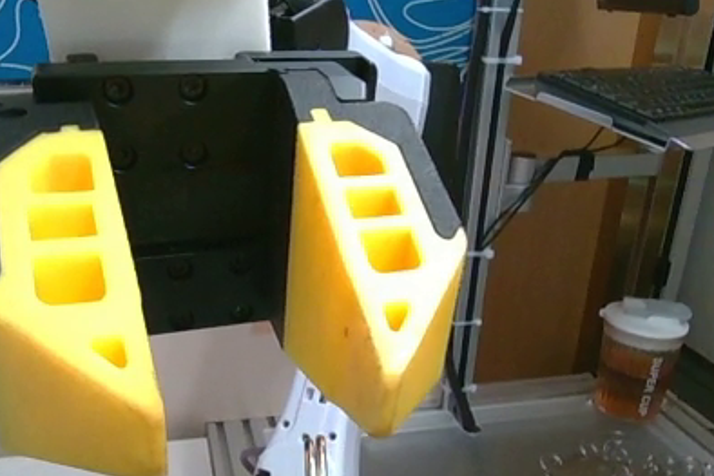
Input: Along its longest axis, how long is the plastic cup at pixel <646, 332> in millimeters?
Output: 143mm.
Input: the depth at the plastic cup at pixel <646, 332> in millimeters?
Output: 789mm.
